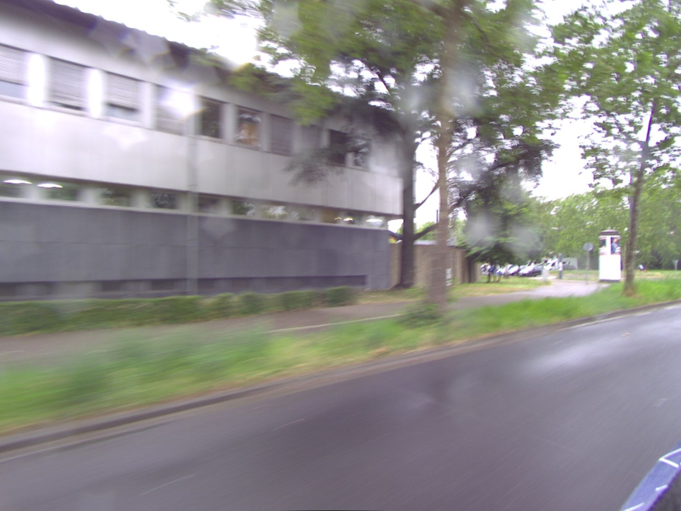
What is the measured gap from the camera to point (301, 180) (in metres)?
15.1

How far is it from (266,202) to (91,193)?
253 inches

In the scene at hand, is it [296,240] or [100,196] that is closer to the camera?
[100,196]

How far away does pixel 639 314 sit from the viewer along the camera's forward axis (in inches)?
469

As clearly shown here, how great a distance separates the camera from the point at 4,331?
8.05 m

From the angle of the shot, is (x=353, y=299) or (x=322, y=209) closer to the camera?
(x=353, y=299)

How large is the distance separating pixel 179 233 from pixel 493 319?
11.2 metres

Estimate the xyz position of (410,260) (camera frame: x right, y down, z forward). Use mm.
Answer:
(3098, 227, 18689)

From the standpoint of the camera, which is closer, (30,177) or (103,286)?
(30,177)

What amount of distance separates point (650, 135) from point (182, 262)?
16979 millimetres

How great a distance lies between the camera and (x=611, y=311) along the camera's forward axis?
11609 mm

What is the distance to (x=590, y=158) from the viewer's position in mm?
16807

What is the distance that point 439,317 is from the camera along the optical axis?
8.13 meters

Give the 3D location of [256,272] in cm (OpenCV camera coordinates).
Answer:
(-344, 68, 1710)

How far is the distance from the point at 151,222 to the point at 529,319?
479 inches

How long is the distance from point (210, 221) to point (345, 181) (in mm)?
6630

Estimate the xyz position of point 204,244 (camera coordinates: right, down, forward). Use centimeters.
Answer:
(-509, -39, 1570)

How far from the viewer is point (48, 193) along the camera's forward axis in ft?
49.7

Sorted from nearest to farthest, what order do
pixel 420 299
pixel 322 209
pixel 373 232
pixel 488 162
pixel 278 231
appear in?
pixel 420 299
pixel 488 162
pixel 278 231
pixel 322 209
pixel 373 232

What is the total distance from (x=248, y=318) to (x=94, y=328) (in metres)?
3.38

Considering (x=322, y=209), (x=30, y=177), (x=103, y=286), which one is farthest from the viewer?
(x=322, y=209)

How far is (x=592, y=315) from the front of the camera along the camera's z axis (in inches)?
431

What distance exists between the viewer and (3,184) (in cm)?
1351
